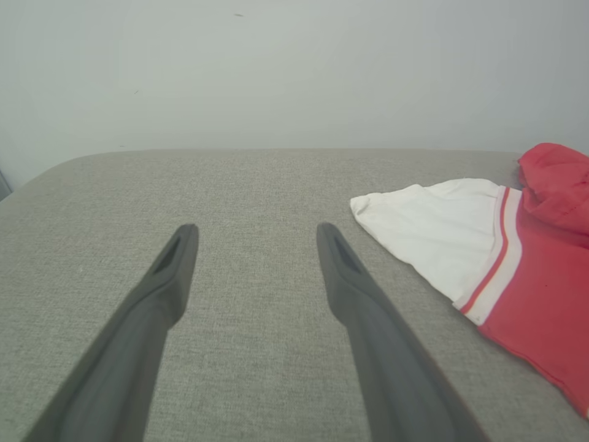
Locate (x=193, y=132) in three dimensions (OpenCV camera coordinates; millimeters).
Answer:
(-205, -179, 584)

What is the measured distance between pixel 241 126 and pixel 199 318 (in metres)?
0.459

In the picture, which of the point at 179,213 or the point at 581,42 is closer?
the point at 179,213

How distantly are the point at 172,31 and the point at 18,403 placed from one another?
21.22 inches

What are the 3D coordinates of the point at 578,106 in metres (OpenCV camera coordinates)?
(0.515, -0.207, 0.552)

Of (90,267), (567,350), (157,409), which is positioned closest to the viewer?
(157,409)

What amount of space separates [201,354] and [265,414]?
0.050 meters

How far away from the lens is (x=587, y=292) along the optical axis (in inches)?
8.11

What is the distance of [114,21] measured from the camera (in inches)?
18.23

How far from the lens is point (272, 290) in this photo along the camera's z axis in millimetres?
213

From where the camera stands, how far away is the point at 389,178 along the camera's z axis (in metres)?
0.346

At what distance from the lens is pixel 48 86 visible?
526 mm

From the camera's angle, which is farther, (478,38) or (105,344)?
(478,38)

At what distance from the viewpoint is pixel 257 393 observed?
0.533 ft

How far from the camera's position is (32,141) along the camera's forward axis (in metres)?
0.596

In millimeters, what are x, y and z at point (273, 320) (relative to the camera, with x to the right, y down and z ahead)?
(-14, 64, 195)

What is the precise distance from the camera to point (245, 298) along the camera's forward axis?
0.206m

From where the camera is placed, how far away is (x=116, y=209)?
28.9 cm

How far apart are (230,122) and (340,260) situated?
21.29 inches

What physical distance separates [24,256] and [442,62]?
631mm

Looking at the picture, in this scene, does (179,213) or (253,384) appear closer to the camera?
(253,384)

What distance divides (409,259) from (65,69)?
66.6 centimetres

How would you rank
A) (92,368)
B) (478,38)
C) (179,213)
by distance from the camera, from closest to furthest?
(92,368), (179,213), (478,38)
